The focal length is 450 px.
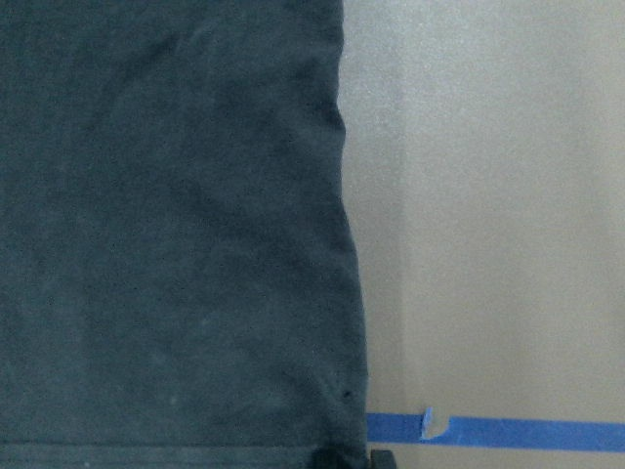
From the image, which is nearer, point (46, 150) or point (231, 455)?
point (231, 455)

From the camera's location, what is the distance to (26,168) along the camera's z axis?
173 millimetres

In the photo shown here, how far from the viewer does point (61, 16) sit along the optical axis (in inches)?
7.17

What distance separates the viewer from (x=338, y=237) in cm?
15.6

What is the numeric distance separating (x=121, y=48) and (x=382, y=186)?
11.7cm

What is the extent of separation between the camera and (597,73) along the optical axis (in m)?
0.180

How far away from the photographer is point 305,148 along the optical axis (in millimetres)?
160

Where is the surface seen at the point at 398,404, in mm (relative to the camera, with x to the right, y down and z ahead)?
(30, 61, 160)

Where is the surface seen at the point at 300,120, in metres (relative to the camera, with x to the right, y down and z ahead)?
(-0.005, -0.040, 0.162)

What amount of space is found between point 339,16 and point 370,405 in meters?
0.144

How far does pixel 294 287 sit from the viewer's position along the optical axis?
0.522ft

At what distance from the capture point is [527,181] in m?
0.173

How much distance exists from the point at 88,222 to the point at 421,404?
0.139m

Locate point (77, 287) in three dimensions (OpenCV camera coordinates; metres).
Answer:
(-0.087, 0.020, 0.166)

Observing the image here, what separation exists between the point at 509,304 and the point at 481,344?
1.8 cm

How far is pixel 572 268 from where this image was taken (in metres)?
0.167

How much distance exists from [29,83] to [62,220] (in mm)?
58

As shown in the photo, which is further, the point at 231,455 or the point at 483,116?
the point at 483,116

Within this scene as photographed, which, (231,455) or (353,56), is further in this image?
(353,56)

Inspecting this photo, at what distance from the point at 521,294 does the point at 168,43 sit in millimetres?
166

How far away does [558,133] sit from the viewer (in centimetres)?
17.6
